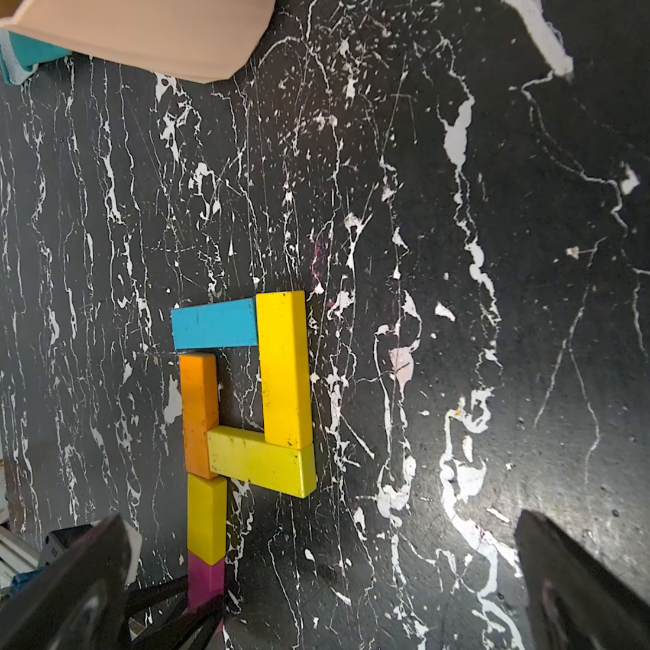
Are you pointing at the teal block located at (219,324) closely enough that the miss is under 4.5 centimeters?
[a] Yes
[b] No
Answer: [b]
Up or down relative to the camera picture to get the arm pointing at the magenta-pink block located at (207,578)?
[a] up
[b] down
Answer: [b]
If I'm looking through this camera, how far away is the magenta-pink block located at (207,578)?
[a] 62.6 centimeters
[b] 30.7 centimeters
[c] 15.0 centimeters
[d] 127.8 centimeters
Answer: [b]
What's the forward offset of the yellow block located at (274,467) from the fingertips along the tool axis?
[a] 12.4 centimeters
[b] 24.6 centimeters
[c] 6.2 centimeters
Answer: [a]
How far is the yellow block located at (274,467) laterally from where the fingertips are?
[a] right: 3.6 centimeters
[b] left: 3.6 centimeters
Answer: [b]
Say the depth of the orange block located at (199,364).
[a] 29.4 centimeters
[b] 59.1 centimeters
Answer: [a]
What distance along the pointing axis separates the jaws from the teal block located at (219,324)?
[a] 9.7 centimeters
[b] 33.3 centimeters
[c] 5.2 centimeters
[d] 17.9 centimeters
Answer: [d]
